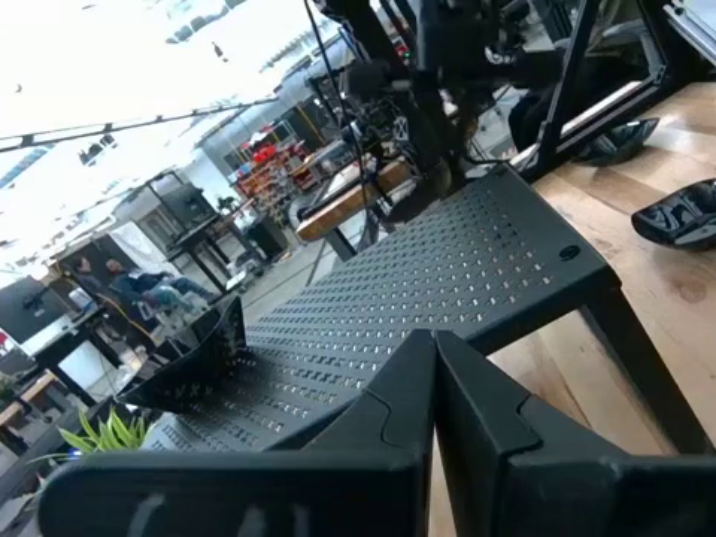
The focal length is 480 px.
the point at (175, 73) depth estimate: 4.32 m.
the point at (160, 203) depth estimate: 4.38 m.
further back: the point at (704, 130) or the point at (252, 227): The point at (252, 227).
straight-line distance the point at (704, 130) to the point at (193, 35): 4.51 m.
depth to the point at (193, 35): 4.24 m.
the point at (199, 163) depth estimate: 4.60 m.
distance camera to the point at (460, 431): 0.08 m.
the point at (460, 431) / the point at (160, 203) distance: 4.68 m.
